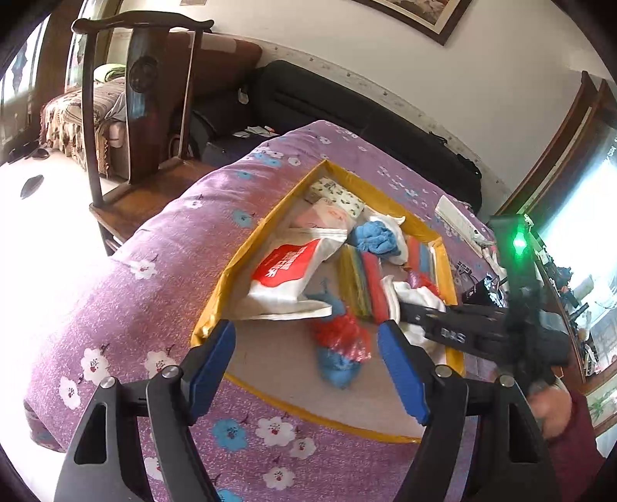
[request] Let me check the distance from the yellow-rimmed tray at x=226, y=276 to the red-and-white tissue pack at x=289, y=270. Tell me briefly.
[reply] About 4.4 centimetres, straight-line.
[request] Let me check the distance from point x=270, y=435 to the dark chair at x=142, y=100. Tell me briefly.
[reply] About 74.8 centimetres, straight-line.
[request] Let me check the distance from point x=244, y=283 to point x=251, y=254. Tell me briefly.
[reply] About 2.6 centimetres, straight-line.
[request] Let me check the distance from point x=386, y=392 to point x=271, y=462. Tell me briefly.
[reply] About 11.7 centimetres, straight-line.
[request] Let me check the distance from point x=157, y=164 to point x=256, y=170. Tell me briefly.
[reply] About 54.0 centimetres, straight-line.
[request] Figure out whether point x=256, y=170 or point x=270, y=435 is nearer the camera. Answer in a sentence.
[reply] Point x=270, y=435 sits closer.
